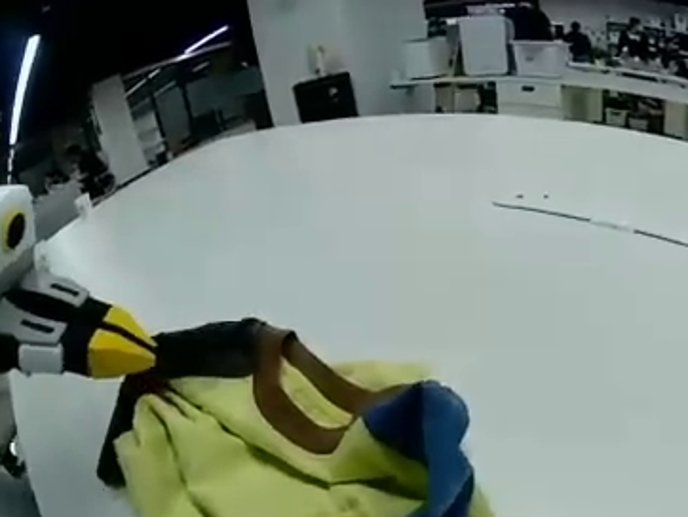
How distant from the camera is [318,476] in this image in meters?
0.19

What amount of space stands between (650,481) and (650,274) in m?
0.22

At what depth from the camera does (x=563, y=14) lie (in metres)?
4.23

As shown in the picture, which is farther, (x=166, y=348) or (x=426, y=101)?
(x=426, y=101)

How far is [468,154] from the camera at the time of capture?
2.160 ft

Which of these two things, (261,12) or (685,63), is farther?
(685,63)

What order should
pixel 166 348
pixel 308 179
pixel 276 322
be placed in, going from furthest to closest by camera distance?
pixel 308 179
pixel 276 322
pixel 166 348

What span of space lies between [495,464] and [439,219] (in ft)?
1.04

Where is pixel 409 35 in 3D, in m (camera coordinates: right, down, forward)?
(0.436, -1.833, 2.875)

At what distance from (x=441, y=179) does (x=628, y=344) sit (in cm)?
39.0

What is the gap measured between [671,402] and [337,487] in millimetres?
212

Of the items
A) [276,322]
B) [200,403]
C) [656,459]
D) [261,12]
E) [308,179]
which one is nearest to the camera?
[656,459]

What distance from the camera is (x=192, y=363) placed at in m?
0.26

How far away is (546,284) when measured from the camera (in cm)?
31.0

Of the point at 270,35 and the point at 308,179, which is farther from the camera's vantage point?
the point at 270,35

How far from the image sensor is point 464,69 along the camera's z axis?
2.22 m

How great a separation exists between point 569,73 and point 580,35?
3259 mm

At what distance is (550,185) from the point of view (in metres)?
0.49

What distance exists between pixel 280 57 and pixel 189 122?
2.65 metres

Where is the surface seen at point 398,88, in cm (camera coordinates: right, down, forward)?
(33.3, -121.9, 266.1)

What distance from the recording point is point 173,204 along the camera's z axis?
2.911 ft

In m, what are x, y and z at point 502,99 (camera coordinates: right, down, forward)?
(0.864, -0.961, 2.087)

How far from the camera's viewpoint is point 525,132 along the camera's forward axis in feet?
2.48
